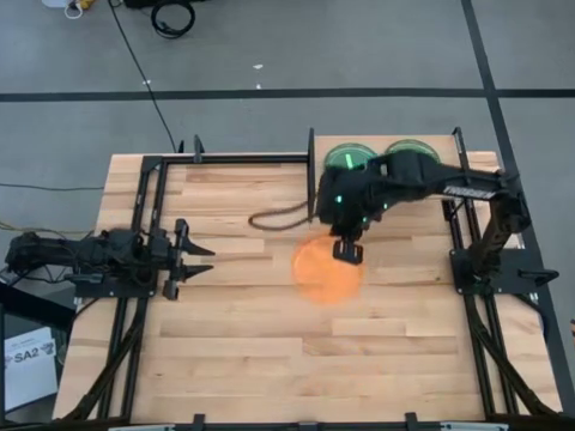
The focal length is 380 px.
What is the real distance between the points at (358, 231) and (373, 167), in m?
0.159
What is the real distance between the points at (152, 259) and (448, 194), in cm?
59.6
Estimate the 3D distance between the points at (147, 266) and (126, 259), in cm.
5.5
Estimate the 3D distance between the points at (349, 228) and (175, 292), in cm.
42.8
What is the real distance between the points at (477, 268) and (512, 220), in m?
0.292
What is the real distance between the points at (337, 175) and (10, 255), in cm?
82.8
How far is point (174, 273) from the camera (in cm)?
83.3
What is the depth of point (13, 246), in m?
0.917
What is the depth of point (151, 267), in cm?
85.0
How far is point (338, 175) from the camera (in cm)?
59.2
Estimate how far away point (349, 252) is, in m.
0.682
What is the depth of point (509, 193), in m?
0.617
